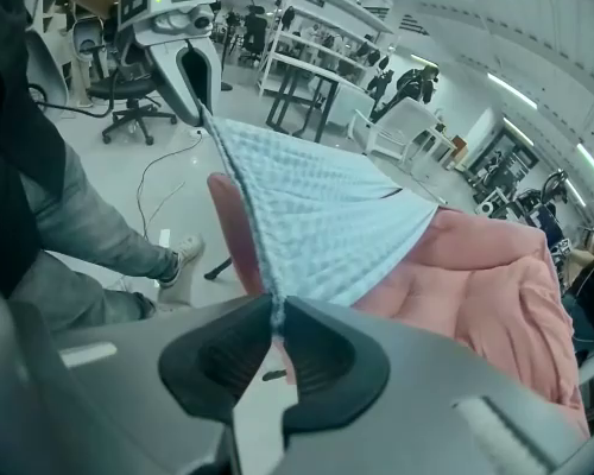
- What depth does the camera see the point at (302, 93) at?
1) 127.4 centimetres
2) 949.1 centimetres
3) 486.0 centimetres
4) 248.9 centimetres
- 4) 248.9 centimetres
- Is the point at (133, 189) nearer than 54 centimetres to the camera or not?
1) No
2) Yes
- 1) No
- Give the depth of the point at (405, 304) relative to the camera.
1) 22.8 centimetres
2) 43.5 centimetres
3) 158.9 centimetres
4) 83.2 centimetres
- 2) 43.5 centimetres
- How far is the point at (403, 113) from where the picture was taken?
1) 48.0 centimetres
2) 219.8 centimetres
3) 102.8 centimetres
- 3) 102.8 centimetres
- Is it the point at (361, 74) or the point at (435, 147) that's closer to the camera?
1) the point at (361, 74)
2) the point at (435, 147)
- 2) the point at (435, 147)
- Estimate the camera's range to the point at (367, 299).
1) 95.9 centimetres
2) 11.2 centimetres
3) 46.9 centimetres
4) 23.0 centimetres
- 3) 46.9 centimetres
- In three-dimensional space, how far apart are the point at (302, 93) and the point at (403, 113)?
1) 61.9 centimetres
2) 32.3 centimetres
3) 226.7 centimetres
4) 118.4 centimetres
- 3) 226.7 centimetres
